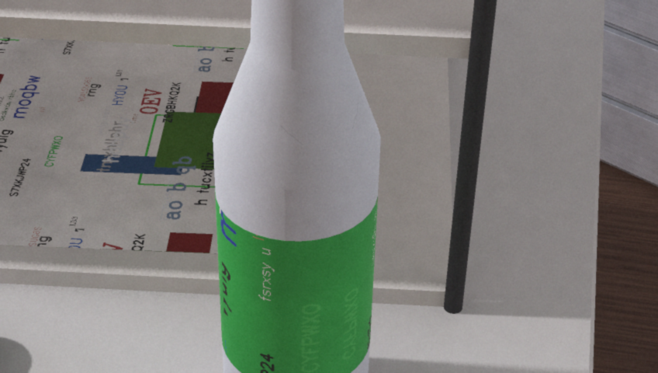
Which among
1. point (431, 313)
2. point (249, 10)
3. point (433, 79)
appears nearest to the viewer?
point (249, 10)

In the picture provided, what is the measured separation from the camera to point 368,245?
1.559ft

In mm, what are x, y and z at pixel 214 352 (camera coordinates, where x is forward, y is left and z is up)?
(569, 51, -73)

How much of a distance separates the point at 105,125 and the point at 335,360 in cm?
24.9

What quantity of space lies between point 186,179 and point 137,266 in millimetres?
69

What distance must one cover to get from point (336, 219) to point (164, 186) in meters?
0.213

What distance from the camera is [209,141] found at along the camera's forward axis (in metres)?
0.677

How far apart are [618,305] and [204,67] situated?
1161 millimetres

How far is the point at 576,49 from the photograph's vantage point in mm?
776

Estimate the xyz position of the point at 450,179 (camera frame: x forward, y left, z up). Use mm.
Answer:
(656, -62, 3)

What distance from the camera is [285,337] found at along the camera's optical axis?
0.481m

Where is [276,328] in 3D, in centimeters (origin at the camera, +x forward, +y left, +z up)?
(47.9, 1.9, -5.3)

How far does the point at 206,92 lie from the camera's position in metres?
0.714

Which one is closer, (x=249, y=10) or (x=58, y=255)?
(x=249, y=10)

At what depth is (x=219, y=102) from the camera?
2.319 feet

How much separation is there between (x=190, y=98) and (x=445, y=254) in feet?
0.601

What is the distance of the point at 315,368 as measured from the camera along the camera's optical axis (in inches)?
19.40

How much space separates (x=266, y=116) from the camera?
17.03 inches

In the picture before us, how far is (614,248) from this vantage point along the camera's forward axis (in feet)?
6.128

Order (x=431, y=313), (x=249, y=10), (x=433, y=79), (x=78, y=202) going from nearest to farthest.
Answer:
(x=249, y=10) → (x=431, y=313) → (x=78, y=202) → (x=433, y=79)

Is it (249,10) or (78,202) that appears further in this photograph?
(78,202)

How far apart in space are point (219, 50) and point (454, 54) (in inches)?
10.40
